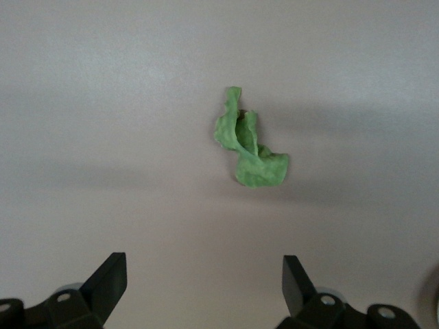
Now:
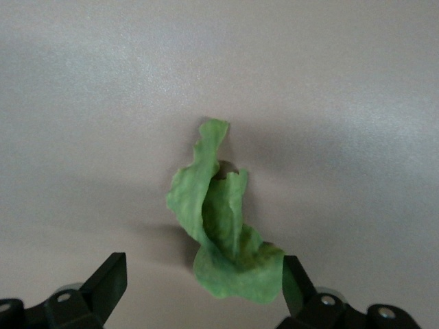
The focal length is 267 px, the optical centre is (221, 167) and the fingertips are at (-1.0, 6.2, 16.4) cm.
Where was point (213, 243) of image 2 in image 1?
[244, 148]
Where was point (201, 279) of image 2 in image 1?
[240, 177]
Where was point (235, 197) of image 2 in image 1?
[251, 124]
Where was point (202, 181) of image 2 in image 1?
[233, 118]
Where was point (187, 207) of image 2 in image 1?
[227, 133]
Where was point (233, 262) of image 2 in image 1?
[256, 156]
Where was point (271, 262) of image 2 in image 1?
[277, 158]
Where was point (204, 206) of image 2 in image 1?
[236, 132]
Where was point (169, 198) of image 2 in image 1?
[216, 134]
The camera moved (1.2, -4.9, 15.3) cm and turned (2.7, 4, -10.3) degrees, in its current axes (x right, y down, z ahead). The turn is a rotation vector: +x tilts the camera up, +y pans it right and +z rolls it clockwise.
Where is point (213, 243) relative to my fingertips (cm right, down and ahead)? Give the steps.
In image 1: (244, 148)
Lens distortion: small
Without the rotation = (244, 148) rotated by (-2.7, -4, 10.3) degrees = (227, 163)
Shift in y = 163 - 243 = -80 px
Pixels from centre = 163 - 167 = -4 px
Depth = (focal length * move down - pixels from centre * move ahead) / shift = (267 * (-4.9) - (-4) * 15.3) / (-80) = (-1308.3 - (-61.2)) / (-80) = -1247.1 / (-80) = 15.6 cm
Right of the camera = (x - centre x) * depth / focal length = (213 - 221) * 15.6 / 267 = -0.5 cm
Down from the camera = (y - centre y) * depth / focal length = (243 - 167) * 15.6 / 267 = 4.4 cm
Offset = (right, down, depth) - fingertips = (-0.5, 4.4, 15.6) - (-1.0, 6.2, 16.4) = (0.5, -1.8, -0.8) cm
Would the fingertips close on that exact spot? maybe
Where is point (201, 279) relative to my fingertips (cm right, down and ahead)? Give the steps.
In image 1: (240, 177)
Lens distortion: small
Without the rotation = (240, 177) rotated by (-2.7, -4, 10.3) degrees = (218, 191)
Shift in y = 191 - 279 = -88 px
Pixels from centre = 191 - 167 = 24 px
Depth = (focal length * move down - pixels from centre * move ahead) / shift = (267 * (-4.9) - 24 * 15.3) / (-88) = (-1308.3 - 367.2) / (-88) = -1675.5 / (-88) = 19.0 cm
Right of the camera = (x - centre x) * depth / focal length = (201 - 221) * 19.0 / 267 = -1.4 cm
Down from the camera = (y - centre y) * depth / focal length = (279 - 167) * 19.0 / 267 = 8.0 cm
Offset = (right, down, depth) - fingertips = (-1.4, 8.0, 19.0) - (-1.0, 6.2, 16.4) = (-0.4, 1.8, 2.6) cm
Would the fingertips close on that exact spot? no
